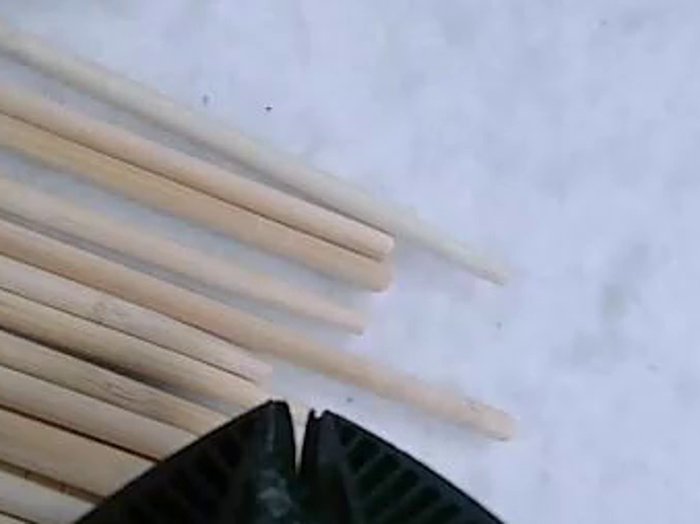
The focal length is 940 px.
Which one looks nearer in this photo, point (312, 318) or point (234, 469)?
point (234, 469)

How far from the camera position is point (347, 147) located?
18.8cm

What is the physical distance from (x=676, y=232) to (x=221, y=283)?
102mm

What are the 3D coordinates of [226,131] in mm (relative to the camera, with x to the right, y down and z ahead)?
(-23, -25, 177)

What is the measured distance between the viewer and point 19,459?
0.152m

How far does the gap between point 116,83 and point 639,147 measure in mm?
114

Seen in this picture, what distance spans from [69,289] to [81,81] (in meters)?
0.040

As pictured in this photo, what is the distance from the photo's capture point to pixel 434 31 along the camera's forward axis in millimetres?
203

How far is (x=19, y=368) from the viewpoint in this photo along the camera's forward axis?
0.512ft

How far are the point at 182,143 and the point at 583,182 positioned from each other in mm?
86

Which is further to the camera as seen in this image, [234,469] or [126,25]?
[126,25]

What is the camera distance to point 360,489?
11.0cm

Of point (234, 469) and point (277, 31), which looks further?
point (277, 31)

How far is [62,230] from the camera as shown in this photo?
166 mm

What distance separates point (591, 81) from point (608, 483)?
0.289ft

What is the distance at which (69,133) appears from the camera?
0.168m

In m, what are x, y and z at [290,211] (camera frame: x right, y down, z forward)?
(-0.011, -0.010, 0.176)

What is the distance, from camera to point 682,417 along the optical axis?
19.4 centimetres

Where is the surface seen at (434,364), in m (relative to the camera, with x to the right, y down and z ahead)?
(0.016, 0.020, 0.181)

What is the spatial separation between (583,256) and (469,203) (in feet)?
0.089

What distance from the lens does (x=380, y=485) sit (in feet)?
0.361
